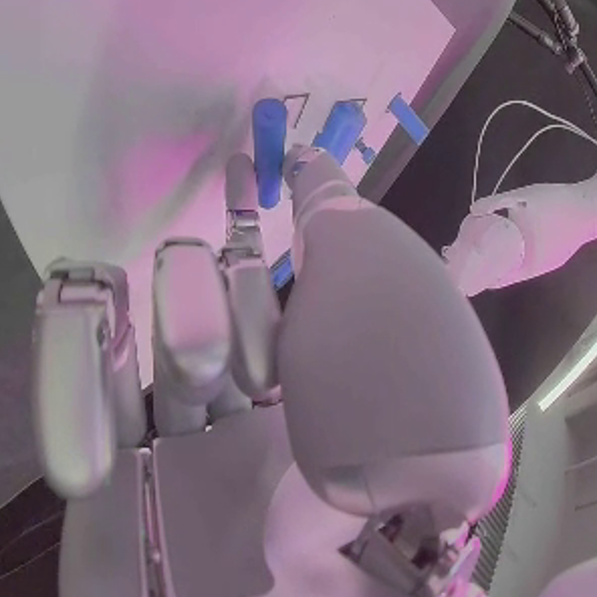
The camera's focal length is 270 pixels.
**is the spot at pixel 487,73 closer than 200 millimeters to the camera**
No

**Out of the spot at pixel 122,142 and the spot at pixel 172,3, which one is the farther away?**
the spot at pixel 122,142

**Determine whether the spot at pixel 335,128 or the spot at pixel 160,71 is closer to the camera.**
Going with the spot at pixel 160,71.

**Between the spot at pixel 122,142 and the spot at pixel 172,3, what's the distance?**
~42 millimeters

